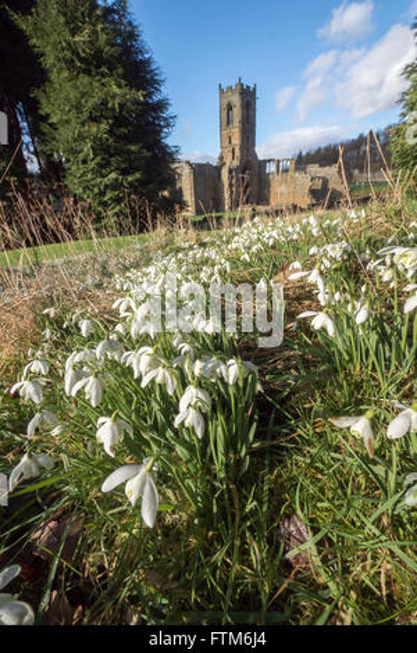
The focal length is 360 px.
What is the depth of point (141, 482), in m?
0.16
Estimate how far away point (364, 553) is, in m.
0.18
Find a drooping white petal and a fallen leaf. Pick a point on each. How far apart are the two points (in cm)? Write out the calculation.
Drooping white petal: at (149, 502), depth ≈ 15.4 cm
Fallen leaf: at (56, 535), depth ≈ 21.5 cm
Offset across the image ≈ 8.2 cm
Depth offset = 21.5 - 15.4 = 6.1 cm
Straight-line distance = √(offset across the image² + depth offset²) = √(8.2² + 6.1²) = 10.2 cm
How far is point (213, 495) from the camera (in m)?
0.21
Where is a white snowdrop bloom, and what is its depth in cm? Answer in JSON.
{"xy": [136, 488], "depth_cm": 15.6}
